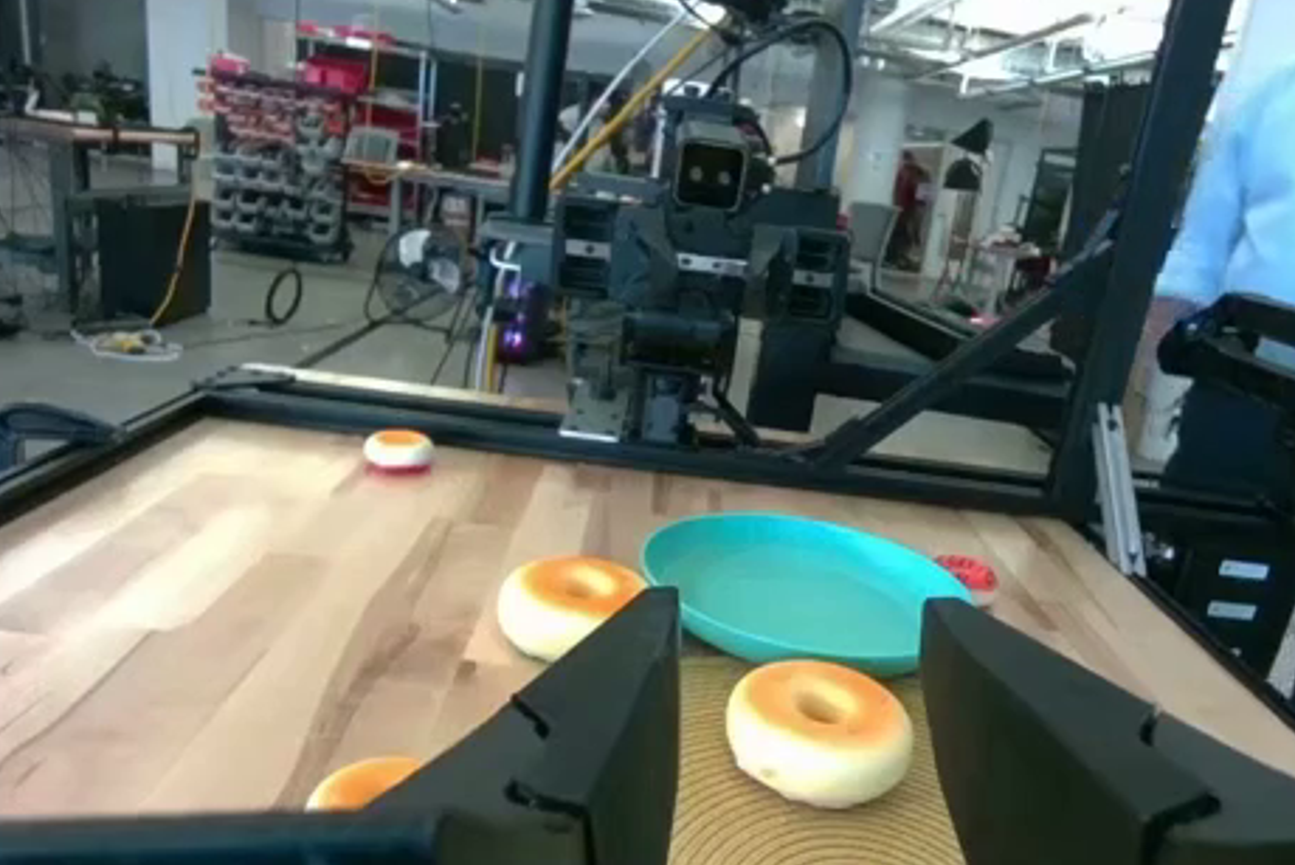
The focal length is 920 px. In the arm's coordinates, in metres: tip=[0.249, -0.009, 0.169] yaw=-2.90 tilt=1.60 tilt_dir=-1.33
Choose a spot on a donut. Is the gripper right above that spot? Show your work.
Donut: at (815, 719)
Spot straight below the gripper: below the image
Gap right in the image ≈ 0.046 m
Gap up in the image ≈ 0.214 m
Image right, in the arm's axes = (cos(yaw), sin(yaw)) = (cos(-2.90), sin(-2.90)) = (-0.971, -0.239)
Image up, in the arm's axes = (-sin(yaw), cos(yaw)) = (0.239, -0.971)
Move = gap right × image right + gap up × image up = 0.046 × (-0.971, -0.239) + 0.214 × (0.239, -0.971) = (0.006, -0.219) m
Goal = tip + move = (0.249, -0.009) + (0.006, -0.219) = (0.255, -0.228) m
Distance to move = √(0.006² + (-0.219)²) = 0.219 m
Lined up (within 0.02 m)? 0.219 ≥ 0.02, so no
